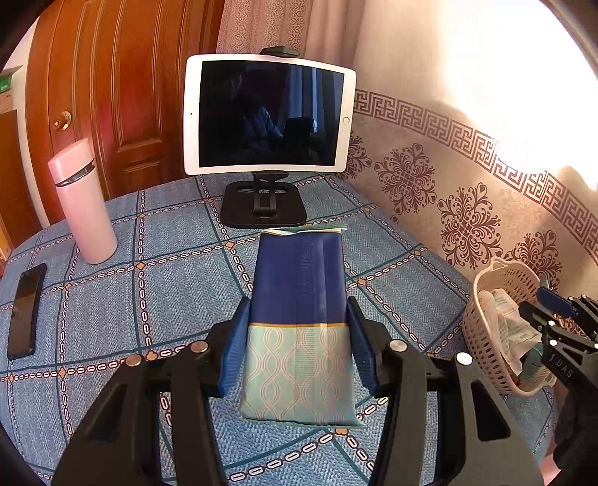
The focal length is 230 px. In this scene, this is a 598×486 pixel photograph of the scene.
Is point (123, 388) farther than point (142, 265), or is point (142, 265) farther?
point (142, 265)

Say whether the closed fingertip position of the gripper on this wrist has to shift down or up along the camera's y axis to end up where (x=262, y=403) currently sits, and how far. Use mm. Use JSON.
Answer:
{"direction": "down", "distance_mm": 32}

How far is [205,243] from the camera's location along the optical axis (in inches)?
11.54

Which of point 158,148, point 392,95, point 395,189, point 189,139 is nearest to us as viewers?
point 189,139

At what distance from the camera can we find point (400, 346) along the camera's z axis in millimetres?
74

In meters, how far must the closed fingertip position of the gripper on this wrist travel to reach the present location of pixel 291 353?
0.039

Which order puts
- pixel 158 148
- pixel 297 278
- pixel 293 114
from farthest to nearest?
1. pixel 158 148
2. pixel 293 114
3. pixel 297 278

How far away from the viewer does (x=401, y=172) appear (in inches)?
15.32

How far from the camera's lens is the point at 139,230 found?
293 mm

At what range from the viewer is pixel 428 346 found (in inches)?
8.23

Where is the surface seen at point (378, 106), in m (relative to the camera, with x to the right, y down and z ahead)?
(0.148, -0.251, 0.343)

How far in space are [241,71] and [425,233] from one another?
1.271 ft

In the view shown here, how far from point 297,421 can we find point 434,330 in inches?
8.78

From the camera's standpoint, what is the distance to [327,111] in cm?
28.2

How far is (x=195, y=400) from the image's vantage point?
5.1 centimetres

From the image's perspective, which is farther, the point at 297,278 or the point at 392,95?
the point at 392,95

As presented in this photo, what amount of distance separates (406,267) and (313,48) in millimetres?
478

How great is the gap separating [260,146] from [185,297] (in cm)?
21.0

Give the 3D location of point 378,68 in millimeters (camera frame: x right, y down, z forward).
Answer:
(143, -310, 296)

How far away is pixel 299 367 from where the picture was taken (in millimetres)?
90

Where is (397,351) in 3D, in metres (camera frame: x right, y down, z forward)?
(0.036, 0.038, 0.071)

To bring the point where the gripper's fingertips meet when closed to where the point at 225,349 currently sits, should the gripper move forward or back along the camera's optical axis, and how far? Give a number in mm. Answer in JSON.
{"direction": "back", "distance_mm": 54}

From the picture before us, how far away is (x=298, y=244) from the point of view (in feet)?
0.424

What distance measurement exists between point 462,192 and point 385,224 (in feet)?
0.478

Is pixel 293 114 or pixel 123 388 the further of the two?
pixel 293 114

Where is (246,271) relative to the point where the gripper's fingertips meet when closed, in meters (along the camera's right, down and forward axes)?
(-0.060, -0.005, 0.137)

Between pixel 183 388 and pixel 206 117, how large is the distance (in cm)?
28.9
